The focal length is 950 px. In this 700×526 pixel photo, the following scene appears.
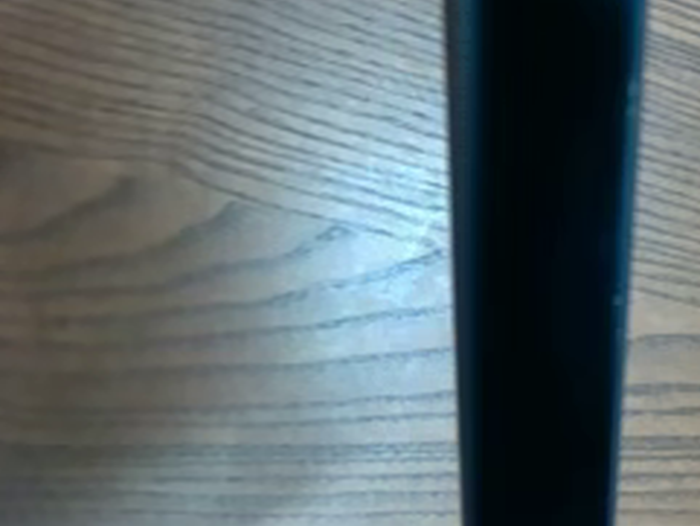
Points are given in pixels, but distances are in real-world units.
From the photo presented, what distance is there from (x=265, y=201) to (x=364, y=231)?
0.101 ft

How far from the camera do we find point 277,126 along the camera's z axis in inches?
11.74

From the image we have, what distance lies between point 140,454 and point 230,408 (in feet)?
0.09

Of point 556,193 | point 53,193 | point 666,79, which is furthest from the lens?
point 666,79

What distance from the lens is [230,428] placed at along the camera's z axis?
0.30 m

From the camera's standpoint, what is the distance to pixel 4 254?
0.945ft

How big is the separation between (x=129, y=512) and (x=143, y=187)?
9.6cm

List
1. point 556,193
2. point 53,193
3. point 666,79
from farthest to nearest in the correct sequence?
point 666,79 → point 53,193 → point 556,193

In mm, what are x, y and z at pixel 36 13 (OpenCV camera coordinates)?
(-83, -68, 287)

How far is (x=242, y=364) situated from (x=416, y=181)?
0.08 meters

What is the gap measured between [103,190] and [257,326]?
58 mm

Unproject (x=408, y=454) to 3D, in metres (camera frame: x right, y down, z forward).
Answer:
(0.019, 0.063, 0.309)

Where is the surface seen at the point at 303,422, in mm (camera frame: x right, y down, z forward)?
(-13, 50, 303)

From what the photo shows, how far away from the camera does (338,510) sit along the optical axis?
30.6 cm

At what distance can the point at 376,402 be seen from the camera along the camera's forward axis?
1.006 ft

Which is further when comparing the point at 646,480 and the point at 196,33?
the point at 646,480

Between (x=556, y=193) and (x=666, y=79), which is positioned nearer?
(x=556, y=193)

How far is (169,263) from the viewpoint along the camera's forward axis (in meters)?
0.29

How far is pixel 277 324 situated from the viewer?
11.83 inches

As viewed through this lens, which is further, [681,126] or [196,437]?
[681,126]

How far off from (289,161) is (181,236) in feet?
0.13

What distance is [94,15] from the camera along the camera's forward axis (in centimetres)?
28.9

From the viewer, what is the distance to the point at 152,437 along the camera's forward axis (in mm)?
296
